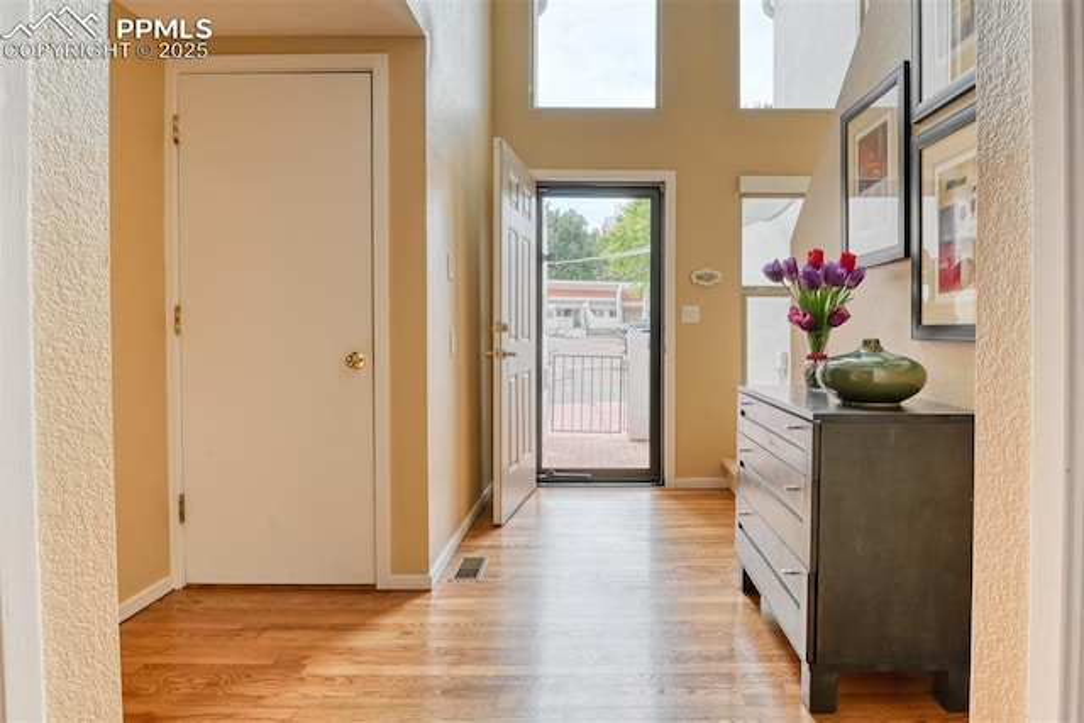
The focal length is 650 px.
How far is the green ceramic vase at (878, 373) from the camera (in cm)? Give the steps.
Edges: (815, 374), (927, 374)
Physical size ≈ 31.5 cm
Size in the image = 927 - 815 = 112 px
Distance from the camera = focal length * physical size / size in the image = 650 * 31.5 / 112 = 182.8 cm
